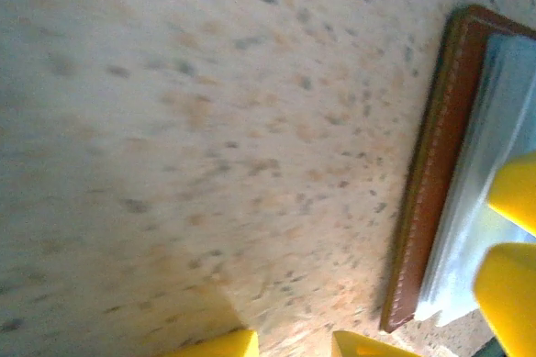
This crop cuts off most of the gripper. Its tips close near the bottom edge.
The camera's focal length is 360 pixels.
How far is the brown card holder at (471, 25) from my fingertips? A rough figure will do. -> My estimate: 10 cm.
